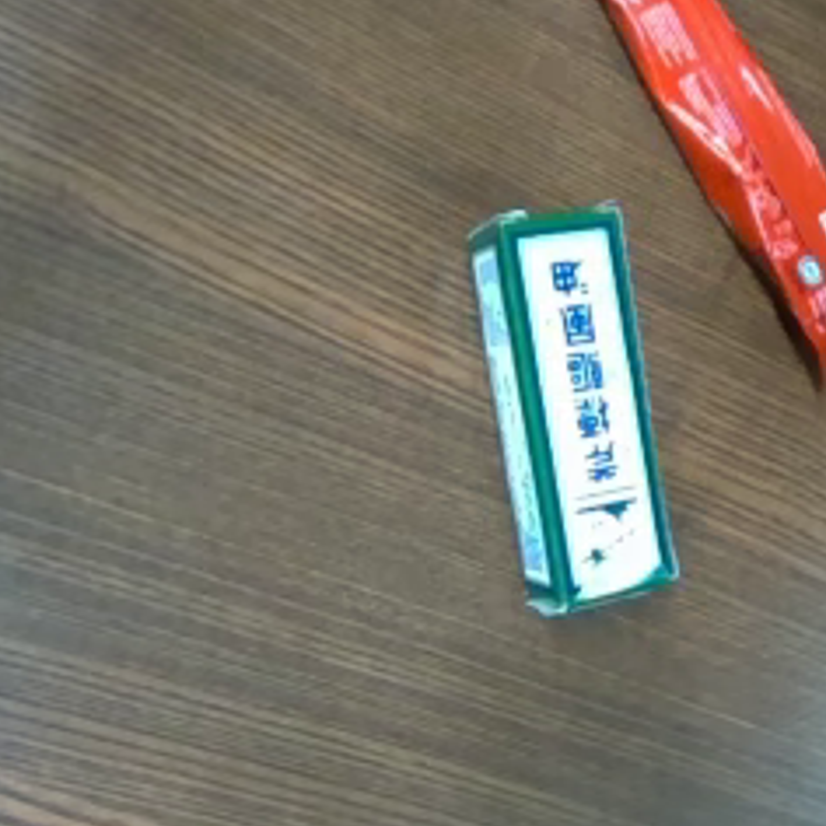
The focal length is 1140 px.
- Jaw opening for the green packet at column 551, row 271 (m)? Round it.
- 0.04 m
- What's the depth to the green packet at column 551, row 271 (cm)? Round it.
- 27 cm
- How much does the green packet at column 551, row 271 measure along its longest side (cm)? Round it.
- 9 cm
